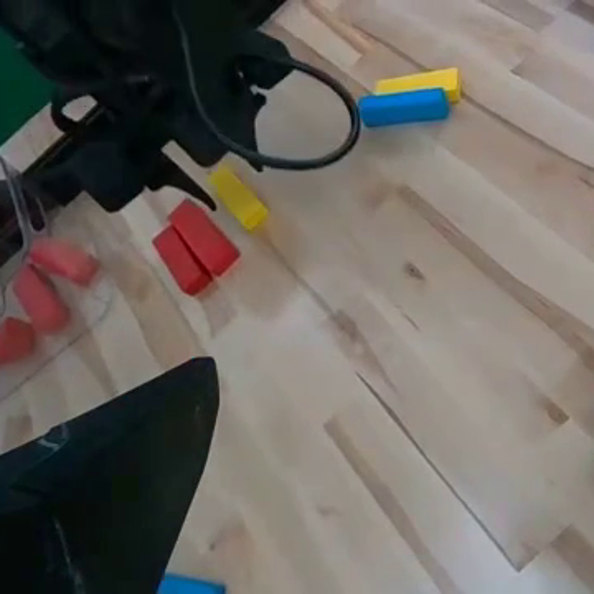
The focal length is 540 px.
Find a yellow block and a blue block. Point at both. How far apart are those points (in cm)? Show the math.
Yellow block: at (439, 80), depth ≈ 45.7 cm
Blue block: at (414, 106), depth ≈ 45.3 cm
Offset across the image ≈ 3.3 cm
Depth offset = 45.7 − 45.3 = 0.4 cm
Total distance = √(offset across the image² + depth offset²) = √(3.3² + 0.4²) = 3.3 cm
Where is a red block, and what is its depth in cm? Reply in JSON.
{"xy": [213, 248], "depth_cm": 47.9}
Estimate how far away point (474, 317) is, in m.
0.385
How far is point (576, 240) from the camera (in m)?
0.380
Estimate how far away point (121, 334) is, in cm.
49.9
